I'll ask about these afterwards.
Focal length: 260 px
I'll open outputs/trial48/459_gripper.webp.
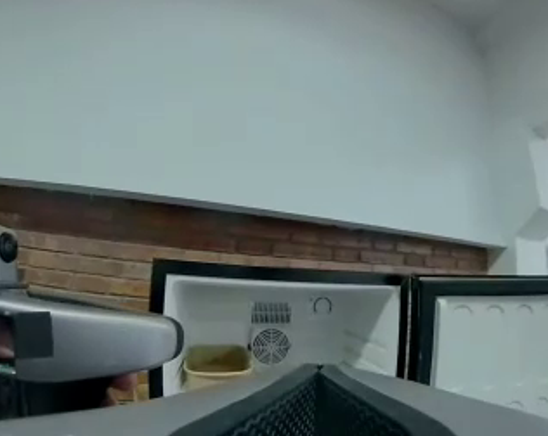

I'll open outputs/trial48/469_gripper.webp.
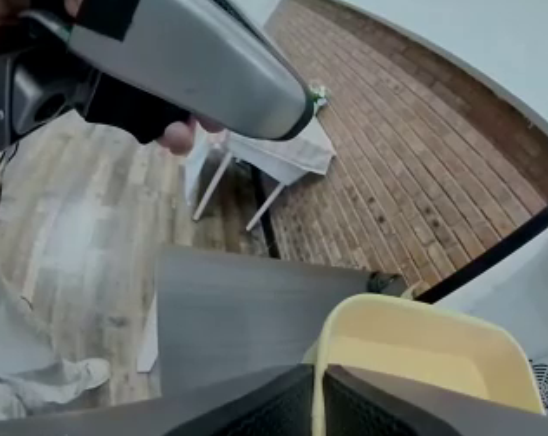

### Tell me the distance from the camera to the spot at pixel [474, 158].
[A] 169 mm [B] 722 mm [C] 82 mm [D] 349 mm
[B]

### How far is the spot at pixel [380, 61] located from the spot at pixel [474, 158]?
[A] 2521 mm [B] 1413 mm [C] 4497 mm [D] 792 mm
[D]

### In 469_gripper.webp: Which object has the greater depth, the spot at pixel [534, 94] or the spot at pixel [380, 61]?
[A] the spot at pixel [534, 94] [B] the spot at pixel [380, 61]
[B]

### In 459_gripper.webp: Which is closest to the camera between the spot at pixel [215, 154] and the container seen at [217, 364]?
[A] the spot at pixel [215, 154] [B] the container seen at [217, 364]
[B]

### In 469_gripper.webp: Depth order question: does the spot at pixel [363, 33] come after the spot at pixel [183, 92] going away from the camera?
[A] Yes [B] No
[A]

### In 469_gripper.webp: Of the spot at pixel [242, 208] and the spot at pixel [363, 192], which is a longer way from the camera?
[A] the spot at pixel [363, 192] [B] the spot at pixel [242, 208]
[B]

